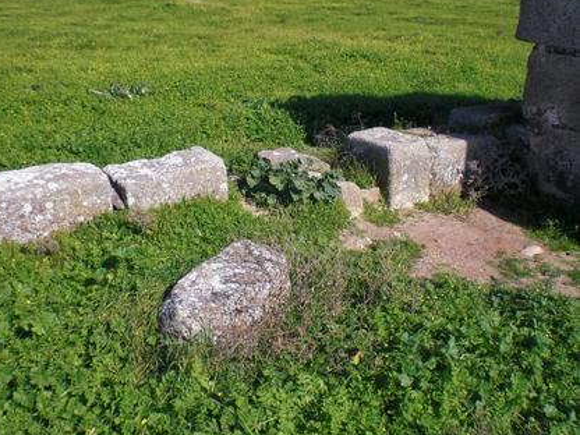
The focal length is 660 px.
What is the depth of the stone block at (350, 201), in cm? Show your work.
Edges: (347, 180), (356, 217)
True size ≈ 39.1 cm
Size in the image = sqrt((356 - 347)^2 + (217 - 180)^2) = 38 px
Distance from the camera = focal length * true size / size in the image = 660 * 39.1 / 38 = 679.1 cm
